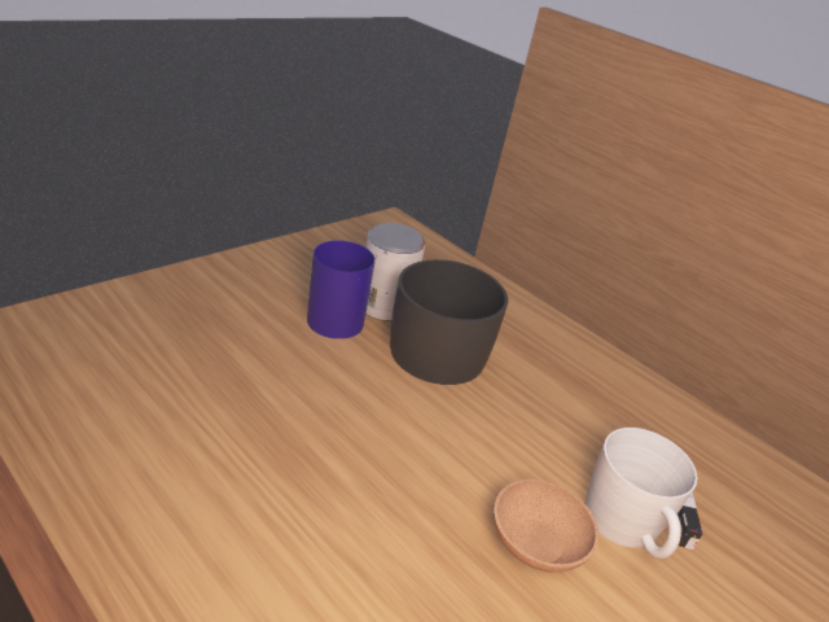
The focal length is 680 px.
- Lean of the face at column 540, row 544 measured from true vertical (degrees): 90
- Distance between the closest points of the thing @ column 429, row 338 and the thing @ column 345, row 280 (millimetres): 34
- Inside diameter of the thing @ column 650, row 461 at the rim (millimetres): 85
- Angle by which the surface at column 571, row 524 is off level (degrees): 47
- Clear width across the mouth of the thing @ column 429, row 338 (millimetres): 123
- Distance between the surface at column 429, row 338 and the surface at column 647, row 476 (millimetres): 270
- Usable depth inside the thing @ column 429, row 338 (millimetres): 95
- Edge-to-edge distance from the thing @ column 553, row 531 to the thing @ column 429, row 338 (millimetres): 172
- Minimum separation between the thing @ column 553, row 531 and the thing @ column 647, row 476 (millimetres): 16
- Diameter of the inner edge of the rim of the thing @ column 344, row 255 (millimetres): 72
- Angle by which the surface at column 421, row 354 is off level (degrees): 86
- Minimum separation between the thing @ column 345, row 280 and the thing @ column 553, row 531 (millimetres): 292
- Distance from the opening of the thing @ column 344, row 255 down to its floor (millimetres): 90
